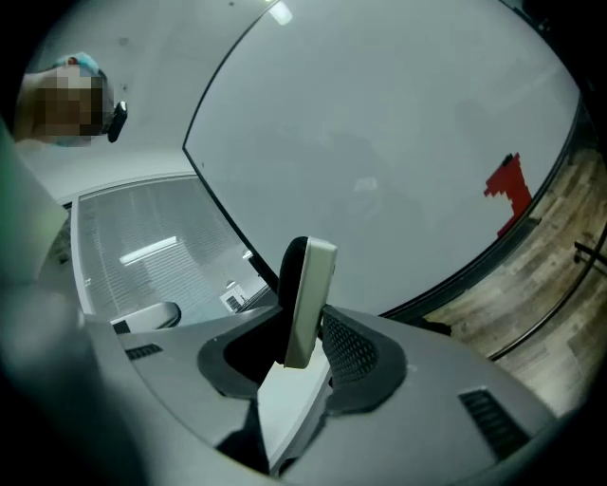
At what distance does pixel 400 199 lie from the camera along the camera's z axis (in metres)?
0.183

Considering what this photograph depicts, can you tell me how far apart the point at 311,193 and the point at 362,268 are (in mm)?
160

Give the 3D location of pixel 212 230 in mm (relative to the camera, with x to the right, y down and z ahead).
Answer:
(-723, -73, 1056)

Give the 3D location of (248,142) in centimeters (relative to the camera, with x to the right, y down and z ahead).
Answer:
(-11.1, -19.9, 25.3)

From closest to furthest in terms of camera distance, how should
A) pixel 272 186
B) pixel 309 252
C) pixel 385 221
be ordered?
pixel 309 252, pixel 385 221, pixel 272 186

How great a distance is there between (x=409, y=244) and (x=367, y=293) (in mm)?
121

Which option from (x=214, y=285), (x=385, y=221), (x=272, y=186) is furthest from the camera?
(x=214, y=285)

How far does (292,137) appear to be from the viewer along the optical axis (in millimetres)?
217

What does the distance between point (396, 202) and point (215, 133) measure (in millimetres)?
426

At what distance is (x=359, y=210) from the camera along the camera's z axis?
21.2 cm

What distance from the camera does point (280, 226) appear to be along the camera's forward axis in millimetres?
280

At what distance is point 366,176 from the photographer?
0.632 ft

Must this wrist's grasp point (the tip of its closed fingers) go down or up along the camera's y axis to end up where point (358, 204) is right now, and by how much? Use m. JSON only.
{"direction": "up", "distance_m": 0.107}

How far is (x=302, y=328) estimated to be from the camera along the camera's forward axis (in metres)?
0.100

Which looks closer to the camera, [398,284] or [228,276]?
[398,284]

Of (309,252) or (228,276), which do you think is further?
(228,276)

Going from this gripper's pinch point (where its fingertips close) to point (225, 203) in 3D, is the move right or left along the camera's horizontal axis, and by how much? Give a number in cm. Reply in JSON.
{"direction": "left", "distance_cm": 18.4}

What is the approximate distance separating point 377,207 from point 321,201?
88 millimetres

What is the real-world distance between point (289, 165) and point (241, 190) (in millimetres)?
129

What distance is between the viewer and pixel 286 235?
0.919 ft

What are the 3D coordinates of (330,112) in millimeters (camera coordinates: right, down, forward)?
(45, -200, 180)

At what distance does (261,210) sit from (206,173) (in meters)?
0.219

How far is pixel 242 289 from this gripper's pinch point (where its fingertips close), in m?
1.025

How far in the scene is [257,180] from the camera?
0.886ft

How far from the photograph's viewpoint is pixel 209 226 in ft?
3.446

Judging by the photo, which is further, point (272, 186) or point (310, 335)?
point (272, 186)

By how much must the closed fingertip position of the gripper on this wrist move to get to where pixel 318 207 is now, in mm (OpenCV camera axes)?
(34, -107, 131)
